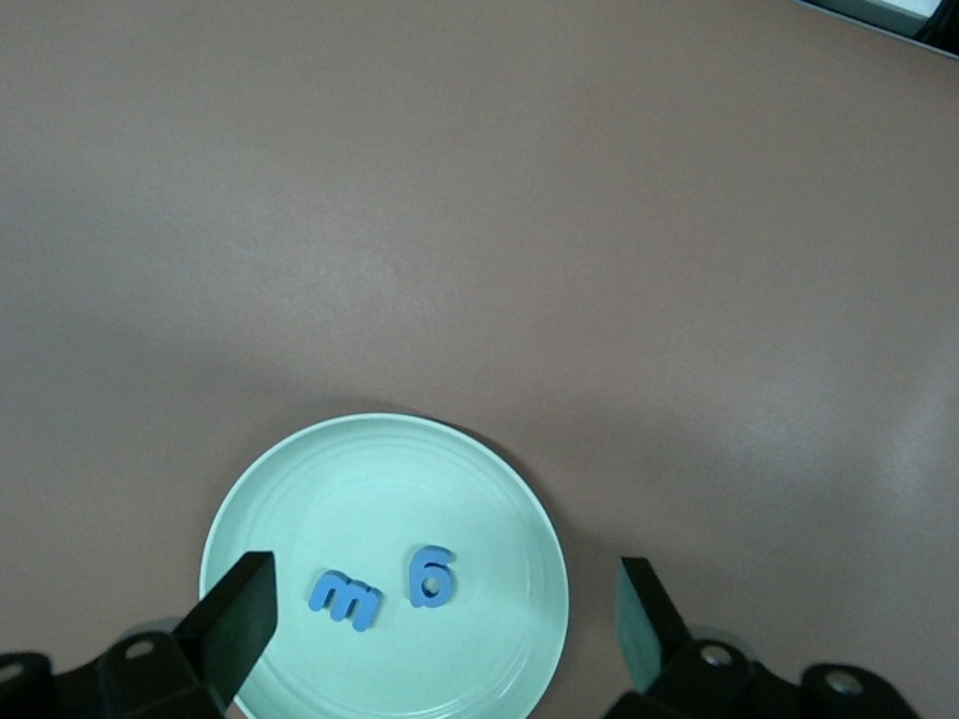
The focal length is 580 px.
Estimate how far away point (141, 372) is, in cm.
34.1
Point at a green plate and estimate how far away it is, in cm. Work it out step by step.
Pixel: (354, 493)
Opposite edges: (203, 566), (564, 566)
Size in the image = 564 - 203 = 361 px
Real size ≈ 19.5 cm
Distance = focal length × real size / size in the image = 580 × 19.5 / 361 = 31.3 cm
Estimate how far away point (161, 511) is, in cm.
34.2
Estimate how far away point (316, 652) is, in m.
0.33
